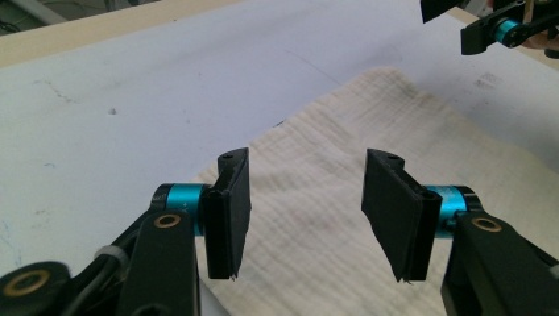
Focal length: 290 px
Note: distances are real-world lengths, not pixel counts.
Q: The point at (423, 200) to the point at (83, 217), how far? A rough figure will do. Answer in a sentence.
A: I get 19 cm.
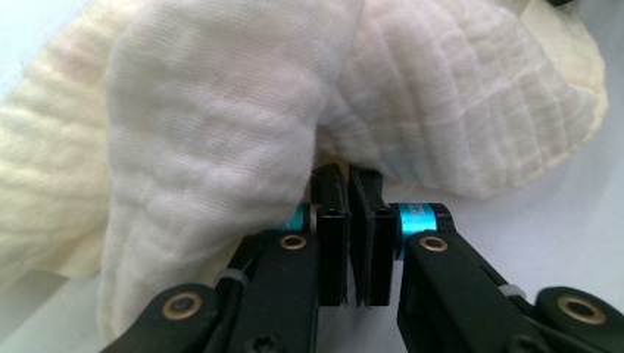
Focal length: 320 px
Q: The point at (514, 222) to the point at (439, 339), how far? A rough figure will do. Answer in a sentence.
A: I get 7 cm.
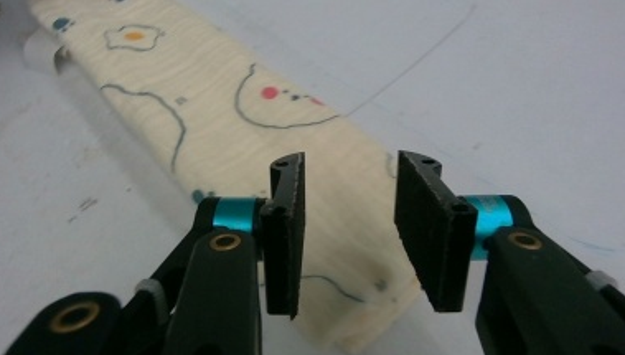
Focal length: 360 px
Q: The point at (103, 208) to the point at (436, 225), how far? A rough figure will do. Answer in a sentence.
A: I get 16 cm.
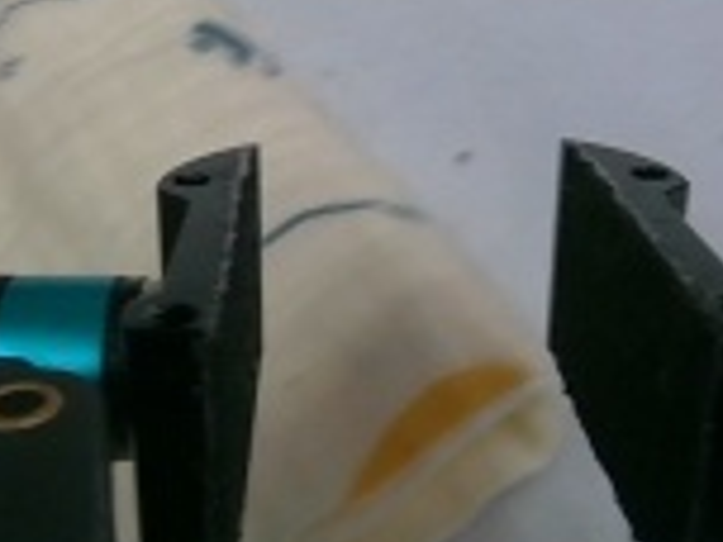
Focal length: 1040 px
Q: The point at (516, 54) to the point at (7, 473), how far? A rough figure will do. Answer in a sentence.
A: I get 11 cm.
